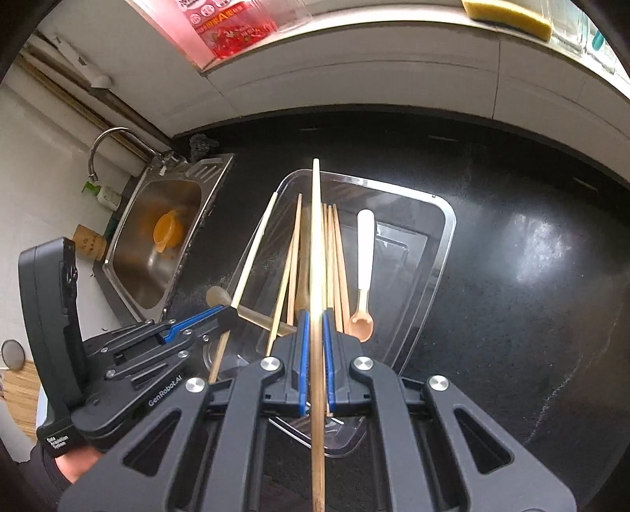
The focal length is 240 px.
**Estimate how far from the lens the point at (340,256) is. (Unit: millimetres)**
272mm

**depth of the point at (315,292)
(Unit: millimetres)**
130mm

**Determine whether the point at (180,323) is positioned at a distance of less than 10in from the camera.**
Yes

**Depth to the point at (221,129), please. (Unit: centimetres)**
45cm

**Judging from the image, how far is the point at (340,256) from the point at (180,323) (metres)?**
0.18m

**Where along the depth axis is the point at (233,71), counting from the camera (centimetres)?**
29cm

